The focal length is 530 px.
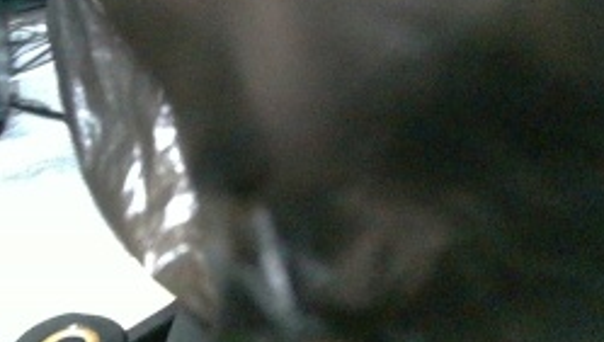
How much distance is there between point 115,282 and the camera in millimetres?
1209

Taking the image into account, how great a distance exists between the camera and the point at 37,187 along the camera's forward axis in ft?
4.619

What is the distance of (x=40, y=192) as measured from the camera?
139.4 centimetres

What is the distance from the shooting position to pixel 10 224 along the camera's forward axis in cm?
130.7

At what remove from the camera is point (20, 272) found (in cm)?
120.3

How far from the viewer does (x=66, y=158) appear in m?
1.502

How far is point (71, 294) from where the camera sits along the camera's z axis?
1.178 metres

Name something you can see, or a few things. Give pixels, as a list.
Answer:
- bag (493,149)
